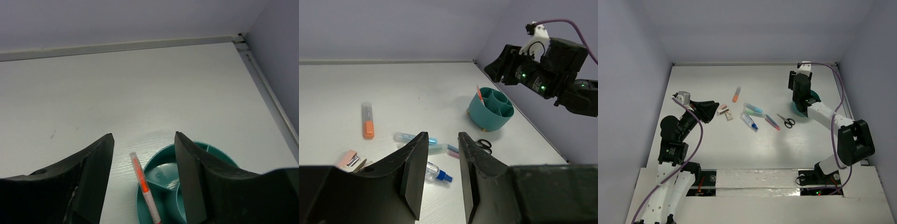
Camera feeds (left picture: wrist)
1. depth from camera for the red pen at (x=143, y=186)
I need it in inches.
It's about 8.6 inches away.
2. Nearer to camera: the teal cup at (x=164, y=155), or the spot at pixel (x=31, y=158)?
The teal cup at (x=164, y=155).
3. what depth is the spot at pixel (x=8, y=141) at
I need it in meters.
Roughly 0.322 meters.
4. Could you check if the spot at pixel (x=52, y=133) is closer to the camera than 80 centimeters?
Yes.
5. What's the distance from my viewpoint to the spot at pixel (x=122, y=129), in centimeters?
35.3 centimeters or so.
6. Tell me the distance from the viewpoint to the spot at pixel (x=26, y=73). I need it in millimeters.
That's 389 millimeters.
